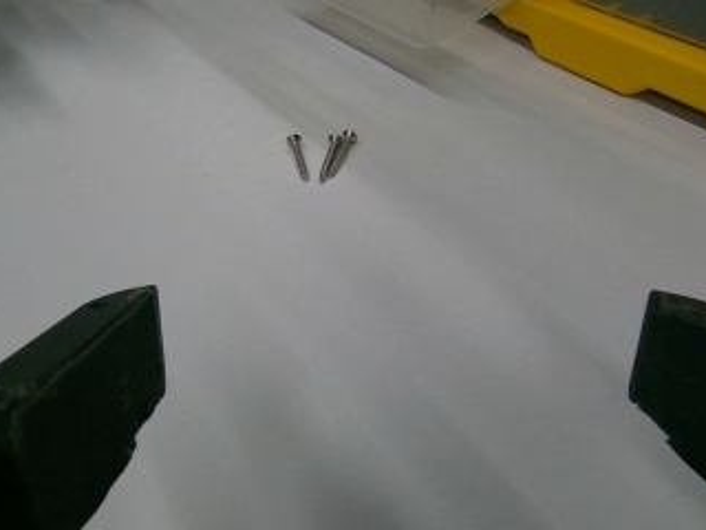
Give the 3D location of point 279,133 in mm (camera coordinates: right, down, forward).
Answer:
(-34, -60, 220)

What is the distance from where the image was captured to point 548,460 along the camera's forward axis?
131mm

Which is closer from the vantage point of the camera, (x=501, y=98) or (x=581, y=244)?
(x=581, y=244)

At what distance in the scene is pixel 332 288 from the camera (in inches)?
6.62

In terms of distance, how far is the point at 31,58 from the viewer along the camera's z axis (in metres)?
0.270

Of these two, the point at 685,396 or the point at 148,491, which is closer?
the point at 685,396

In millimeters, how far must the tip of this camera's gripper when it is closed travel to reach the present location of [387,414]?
47

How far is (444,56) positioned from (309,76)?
0.235ft

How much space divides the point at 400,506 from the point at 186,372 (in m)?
0.076

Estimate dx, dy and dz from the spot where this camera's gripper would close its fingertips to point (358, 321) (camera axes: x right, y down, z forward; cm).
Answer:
(-0.6, 1.2, 4.7)

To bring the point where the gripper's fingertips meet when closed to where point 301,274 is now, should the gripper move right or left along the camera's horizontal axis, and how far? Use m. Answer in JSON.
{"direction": "left", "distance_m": 0.026}

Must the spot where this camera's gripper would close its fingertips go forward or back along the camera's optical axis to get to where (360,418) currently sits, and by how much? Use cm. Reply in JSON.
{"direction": "forward", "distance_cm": 2.8}

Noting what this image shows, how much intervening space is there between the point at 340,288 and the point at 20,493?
120 millimetres

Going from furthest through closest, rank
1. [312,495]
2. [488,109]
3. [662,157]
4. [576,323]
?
[488,109], [662,157], [576,323], [312,495]

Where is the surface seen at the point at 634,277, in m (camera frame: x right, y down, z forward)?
(0.097, 0.004, 0.165)

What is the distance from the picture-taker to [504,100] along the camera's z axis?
22.7 cm

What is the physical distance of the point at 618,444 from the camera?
0.133 meters

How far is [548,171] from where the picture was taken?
19.7 centimetres

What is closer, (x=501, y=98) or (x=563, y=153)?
(x=563, y=153)

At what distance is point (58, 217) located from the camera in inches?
7.66

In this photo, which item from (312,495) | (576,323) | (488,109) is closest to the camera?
(312,495)

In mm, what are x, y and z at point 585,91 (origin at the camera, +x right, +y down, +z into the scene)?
(111, -83, 228)

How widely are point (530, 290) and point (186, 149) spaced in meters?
0.158

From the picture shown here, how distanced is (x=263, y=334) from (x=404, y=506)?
2.66 inches

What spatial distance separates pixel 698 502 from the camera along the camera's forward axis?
4.87 inches

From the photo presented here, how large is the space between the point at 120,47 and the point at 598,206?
0.267 meters

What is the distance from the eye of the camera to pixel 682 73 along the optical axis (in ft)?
0.653
